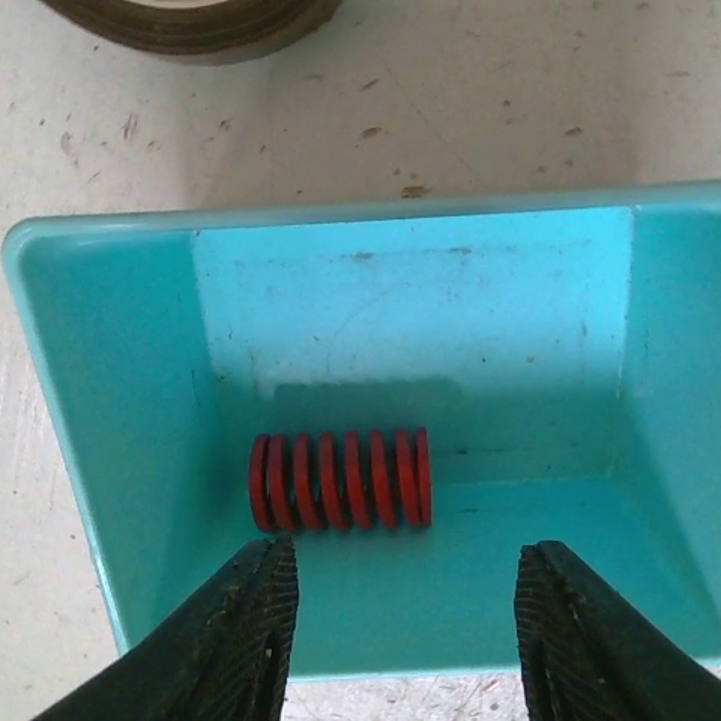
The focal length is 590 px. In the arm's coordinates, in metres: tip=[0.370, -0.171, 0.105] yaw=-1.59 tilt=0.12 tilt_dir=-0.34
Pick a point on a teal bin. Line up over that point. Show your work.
Teal bin: at (595, 352)
Spot straight below the gripper: (404, 378)
Gap right in the image ≈ 0.059 m
Gap up in the image ≈ 0.007 m
Image right, in the arm's axes = (cos(yaw), sin(yaw)) = (cos(-1.59), sin(-1.59)) = (-0.019, -1.000)
Image up, in the arm's axes = (-sin(yaw), cos(yaw)) = (1.000, -0.019)
Move = gap right × image right + gap up × image up = 0.059 × (-0.019, -1.000) + 0.007 × (1.000, -0.019) = (0.006, -0.059) m
New position = tip + move = (0.370, -0.171) + (0.006, -0.059) = (0.376, -0.230) m
Distance to move = √(0.006² + (-0.059)²) = 0.059 m
Lined up to begin with (within 0.02 m)? 0.059 ≥ 0.02, so no
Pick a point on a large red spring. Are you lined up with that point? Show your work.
Large red spring: at (337, 487)
Spot straight below the gripper: (404, 378)
Gap right in the image ≈ -0.020 m
Gap up in the image ≈ -0.028 m
Image right, in the arm's axes = (cos(yaw), sin(yaw)) = (cos(-1.59), sin(-1.59)) = (-0.019, -1.000)
Image up, in the arm's axes = (-sin(yaw), cos(yaw)) = (1.000, -0.019)
Move = gap right × image right + gap up × image up = -0.020 × (-0.019, -1.000) + (-0.028) × (1.000, -0.019) = (-0.028, 0.021) m
New position = tip + move = (0.370, -0.171) + (-0.028, 0.021) = (0.342, -0.150) m
Distance to move = √((-0.028)² + 0.021²) = 0.035 m
Lined up (within 0.02 m)? 0.035 ≥ 0.02, so no
